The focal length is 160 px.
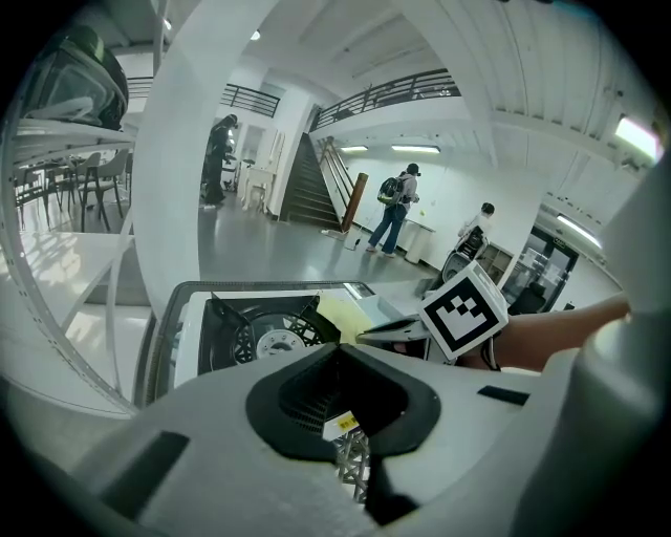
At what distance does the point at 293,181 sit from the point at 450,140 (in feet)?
10.739

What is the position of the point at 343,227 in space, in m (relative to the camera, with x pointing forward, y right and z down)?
(3.441, 0.195, -0.830)

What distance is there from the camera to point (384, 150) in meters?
3.600

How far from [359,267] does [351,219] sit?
1.588 meters

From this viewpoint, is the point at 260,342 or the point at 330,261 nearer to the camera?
the point at 260,342

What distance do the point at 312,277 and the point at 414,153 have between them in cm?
381.7

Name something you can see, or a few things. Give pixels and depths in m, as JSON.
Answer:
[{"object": "stove", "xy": [262, 336], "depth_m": 0.204}]

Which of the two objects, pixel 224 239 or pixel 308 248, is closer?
pixel 224 239

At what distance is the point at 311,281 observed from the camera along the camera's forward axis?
20.85 inches

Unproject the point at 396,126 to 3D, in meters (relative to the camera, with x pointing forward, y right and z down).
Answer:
(2.490, 1.274, -2.828)

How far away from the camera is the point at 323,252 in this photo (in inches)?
88.83

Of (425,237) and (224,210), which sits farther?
(425,237)

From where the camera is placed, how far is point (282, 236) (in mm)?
2226

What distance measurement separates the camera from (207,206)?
7.216 ft

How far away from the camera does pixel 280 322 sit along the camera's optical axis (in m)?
0.237

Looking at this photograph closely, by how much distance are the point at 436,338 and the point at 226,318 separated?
0.882 feet

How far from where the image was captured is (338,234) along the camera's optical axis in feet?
10.362

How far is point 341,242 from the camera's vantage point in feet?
9.302
